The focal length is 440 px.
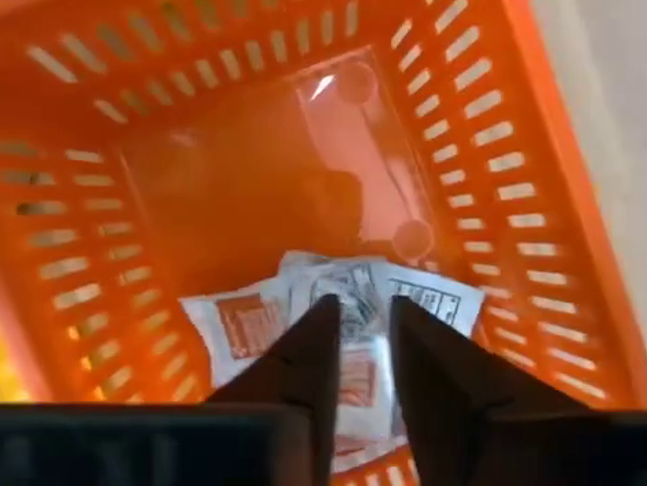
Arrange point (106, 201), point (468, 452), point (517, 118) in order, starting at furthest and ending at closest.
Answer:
point (106, 201), point (517, 118), point (468, 452)

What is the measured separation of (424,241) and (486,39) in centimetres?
6.4

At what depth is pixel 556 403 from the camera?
0.192ft

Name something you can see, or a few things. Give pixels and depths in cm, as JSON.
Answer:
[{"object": "orange basket", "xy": [545, 201], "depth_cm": 9.1}]

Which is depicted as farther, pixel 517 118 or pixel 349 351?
pixel 349 351

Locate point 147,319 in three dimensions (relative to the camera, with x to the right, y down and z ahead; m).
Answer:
(-0.049, 0.021, 0.123)

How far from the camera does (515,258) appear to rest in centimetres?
10.9

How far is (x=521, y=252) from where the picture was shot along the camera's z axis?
0.105 m

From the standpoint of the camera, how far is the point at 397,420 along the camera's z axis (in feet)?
0.449

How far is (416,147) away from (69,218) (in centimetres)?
9.7

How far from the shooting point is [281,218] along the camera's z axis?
13.6 cm

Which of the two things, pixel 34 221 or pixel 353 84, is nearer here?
pixel 34 221

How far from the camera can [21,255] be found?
0.298 feet

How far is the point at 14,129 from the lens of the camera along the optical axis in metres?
0.099

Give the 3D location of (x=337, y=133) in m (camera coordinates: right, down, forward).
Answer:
(0.004, -0.033, 0.136)

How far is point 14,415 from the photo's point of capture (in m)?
0.035

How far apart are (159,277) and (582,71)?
148mm

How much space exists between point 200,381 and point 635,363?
0.365ft
